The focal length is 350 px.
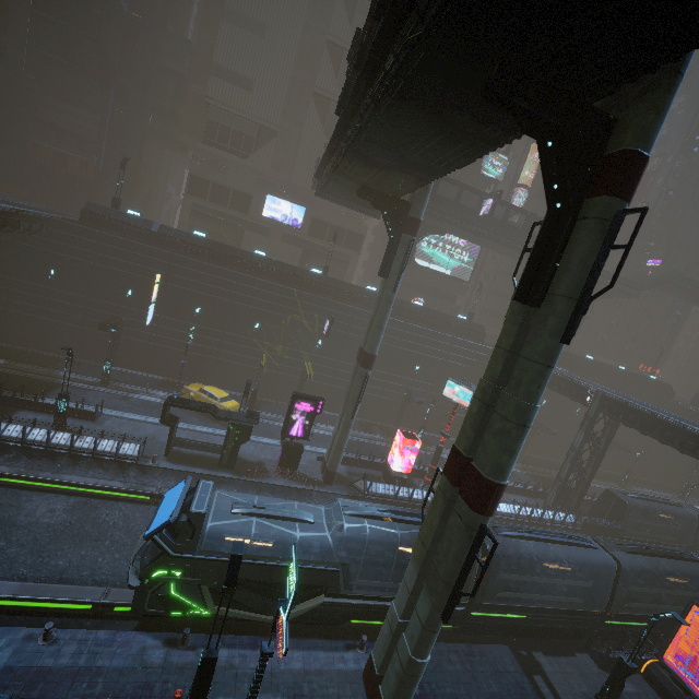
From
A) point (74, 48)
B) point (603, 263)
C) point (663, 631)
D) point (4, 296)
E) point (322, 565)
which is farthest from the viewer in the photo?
point (74, 48)

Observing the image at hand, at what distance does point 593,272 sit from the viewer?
8672mm

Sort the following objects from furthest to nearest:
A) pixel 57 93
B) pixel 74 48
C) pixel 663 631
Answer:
pixel 57 93 > pixel 74 48 > pixel 663 631

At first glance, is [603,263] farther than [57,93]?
No

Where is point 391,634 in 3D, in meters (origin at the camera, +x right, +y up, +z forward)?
(1.50, -10.17, 12.49)

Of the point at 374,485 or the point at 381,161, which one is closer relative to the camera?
the point at 381,161

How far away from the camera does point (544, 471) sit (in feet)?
136

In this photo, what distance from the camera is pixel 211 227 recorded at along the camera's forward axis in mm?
45656

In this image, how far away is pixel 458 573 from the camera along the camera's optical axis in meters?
10.5

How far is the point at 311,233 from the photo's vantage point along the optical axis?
48.5 m

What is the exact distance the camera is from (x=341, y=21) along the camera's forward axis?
4291 cm

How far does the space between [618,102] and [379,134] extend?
790 centimetres

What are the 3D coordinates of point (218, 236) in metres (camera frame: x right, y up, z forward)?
(-17.24, 14.93, 46.16)

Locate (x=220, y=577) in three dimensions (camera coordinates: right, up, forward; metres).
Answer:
(-4.84, -8.52, 13.07)

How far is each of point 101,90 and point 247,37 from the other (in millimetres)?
17737

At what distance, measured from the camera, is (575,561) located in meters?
20.0

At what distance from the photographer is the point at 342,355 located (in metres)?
37.8

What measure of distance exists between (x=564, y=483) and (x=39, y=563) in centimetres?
3588

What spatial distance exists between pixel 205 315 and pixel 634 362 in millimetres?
68348

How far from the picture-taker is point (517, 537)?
17.0 m

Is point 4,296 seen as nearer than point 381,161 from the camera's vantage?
No

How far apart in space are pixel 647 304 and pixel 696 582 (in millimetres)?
49569

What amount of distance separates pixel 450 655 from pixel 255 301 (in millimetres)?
29710
